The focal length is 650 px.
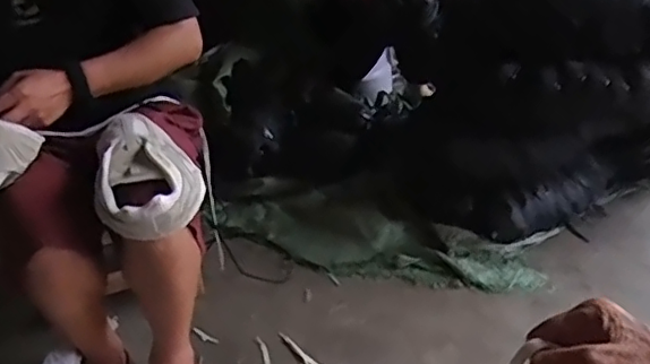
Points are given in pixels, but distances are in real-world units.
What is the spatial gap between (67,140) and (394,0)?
1.204 m

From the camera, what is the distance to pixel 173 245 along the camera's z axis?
1.017 metres

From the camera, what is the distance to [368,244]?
1.748m

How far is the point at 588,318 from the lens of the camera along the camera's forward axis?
0.377 m

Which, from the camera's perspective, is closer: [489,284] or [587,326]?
[587,326]

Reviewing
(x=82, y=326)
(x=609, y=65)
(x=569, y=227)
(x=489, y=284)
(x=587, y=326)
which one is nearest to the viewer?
(x=587, y=326)

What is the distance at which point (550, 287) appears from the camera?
1572mm

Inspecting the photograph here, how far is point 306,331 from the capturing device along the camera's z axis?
1.458 m

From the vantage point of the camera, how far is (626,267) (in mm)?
1646

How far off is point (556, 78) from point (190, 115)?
0.781 m

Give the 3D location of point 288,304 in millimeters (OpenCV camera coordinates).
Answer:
(-86, 289, 1537)

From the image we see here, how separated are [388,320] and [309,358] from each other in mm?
193

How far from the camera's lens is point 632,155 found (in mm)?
1760

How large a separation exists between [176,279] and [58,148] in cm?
32.4

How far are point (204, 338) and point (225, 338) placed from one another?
0.049 m

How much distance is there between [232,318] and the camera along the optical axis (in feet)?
4.943

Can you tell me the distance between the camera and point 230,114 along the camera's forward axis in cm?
205.9

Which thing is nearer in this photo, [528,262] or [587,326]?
[587,326]

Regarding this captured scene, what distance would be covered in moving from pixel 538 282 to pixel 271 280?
647 mm

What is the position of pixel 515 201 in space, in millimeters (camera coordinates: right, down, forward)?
(479, 50, 1643)

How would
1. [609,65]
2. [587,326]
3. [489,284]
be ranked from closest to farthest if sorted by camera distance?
[587,326], [609,65], [489,284]

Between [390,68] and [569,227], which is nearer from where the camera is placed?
[569,227]

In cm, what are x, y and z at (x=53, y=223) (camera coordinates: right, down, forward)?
(-37.8, 5.8, 91.3)
